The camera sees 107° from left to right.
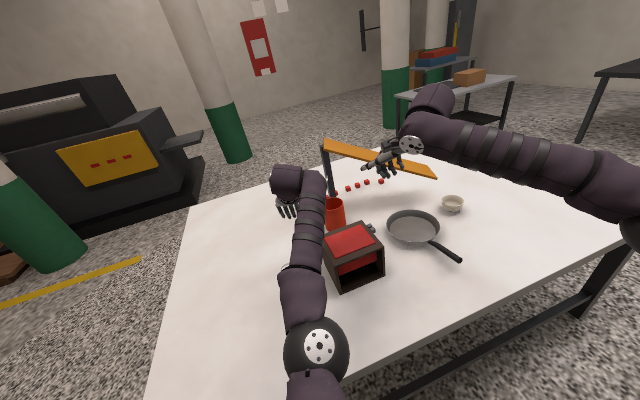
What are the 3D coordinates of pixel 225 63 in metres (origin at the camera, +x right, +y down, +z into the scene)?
(-2.663, -3.847, 6.727)

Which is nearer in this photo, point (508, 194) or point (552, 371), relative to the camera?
point (508, 194)

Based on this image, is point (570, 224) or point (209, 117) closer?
point (570, 224)

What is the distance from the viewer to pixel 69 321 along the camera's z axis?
6.720ft

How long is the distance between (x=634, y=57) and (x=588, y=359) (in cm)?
539.4

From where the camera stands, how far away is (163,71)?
250.79 inches

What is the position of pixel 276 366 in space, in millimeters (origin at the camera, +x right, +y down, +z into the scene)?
(-123, 470, 674)

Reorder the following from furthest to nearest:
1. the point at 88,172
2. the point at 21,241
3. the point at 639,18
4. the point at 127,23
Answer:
the point at 127,23
the point at 639,18
the point at 88,172
the point at 21,241

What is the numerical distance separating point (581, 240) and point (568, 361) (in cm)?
89.1

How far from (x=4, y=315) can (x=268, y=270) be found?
10.305ft

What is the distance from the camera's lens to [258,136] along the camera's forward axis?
565.1 centimetres

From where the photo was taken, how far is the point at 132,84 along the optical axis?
629.1cm

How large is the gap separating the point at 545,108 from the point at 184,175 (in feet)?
19.99

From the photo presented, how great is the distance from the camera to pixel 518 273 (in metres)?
0.77

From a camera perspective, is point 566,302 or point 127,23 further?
point 127,23

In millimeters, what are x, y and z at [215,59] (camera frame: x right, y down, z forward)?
(-1617, -2174, 3693)

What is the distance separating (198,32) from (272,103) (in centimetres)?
427.7

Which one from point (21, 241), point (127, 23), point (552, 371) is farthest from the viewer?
point (127, 23)

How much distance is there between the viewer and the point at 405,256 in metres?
0.91

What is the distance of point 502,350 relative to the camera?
4.362 ft

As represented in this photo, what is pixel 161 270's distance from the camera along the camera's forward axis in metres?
2.38

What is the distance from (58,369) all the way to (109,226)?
192.1 centimetres

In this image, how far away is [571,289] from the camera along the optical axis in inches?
60.33
